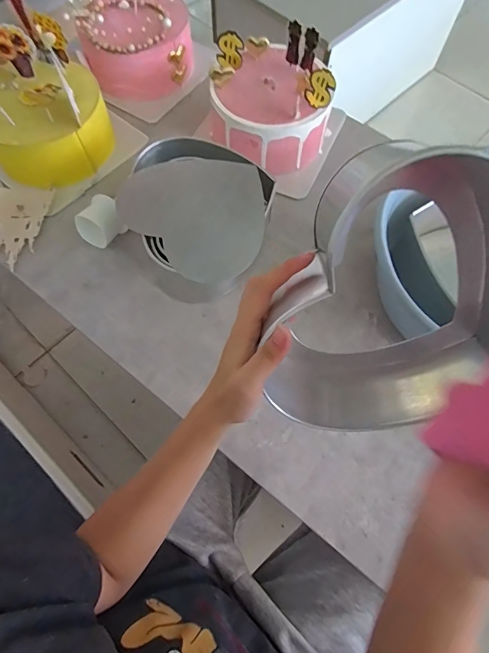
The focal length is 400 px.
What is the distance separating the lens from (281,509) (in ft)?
2.491

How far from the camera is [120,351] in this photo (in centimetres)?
52.0

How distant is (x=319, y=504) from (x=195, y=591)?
6.12 inches

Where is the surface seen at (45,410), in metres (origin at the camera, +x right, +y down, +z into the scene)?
(-0.474, 0.200, 0.951)

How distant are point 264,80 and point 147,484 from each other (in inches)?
21.83

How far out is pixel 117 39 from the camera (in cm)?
59.6

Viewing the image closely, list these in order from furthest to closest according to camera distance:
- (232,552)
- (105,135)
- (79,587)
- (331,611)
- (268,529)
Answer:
(268,529) > (105,135) > (232,552) > (331,611) > (79,587)

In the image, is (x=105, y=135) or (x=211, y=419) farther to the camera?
(x=105, y=135)

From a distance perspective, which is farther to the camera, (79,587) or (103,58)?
(103,58)

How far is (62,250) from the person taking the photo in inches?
22.09

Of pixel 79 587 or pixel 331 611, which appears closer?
pixel 79 587

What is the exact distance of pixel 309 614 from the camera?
438 mm

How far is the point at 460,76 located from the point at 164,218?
4.944ft

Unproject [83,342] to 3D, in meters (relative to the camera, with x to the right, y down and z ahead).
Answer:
(-0.410, 0.041, 1.021)

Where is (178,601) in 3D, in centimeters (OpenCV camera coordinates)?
(-6.3, 26.2, 37.7)

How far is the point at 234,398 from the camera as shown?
0.289 m

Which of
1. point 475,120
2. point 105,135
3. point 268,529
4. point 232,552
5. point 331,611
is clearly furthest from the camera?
point 475,120

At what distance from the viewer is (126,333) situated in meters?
0.527

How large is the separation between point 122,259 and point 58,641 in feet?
1.381

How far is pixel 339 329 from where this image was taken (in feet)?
1.749

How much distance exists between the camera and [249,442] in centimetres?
45.9

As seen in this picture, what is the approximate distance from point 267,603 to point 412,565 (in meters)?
0.299

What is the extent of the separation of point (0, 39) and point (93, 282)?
0.344 metres
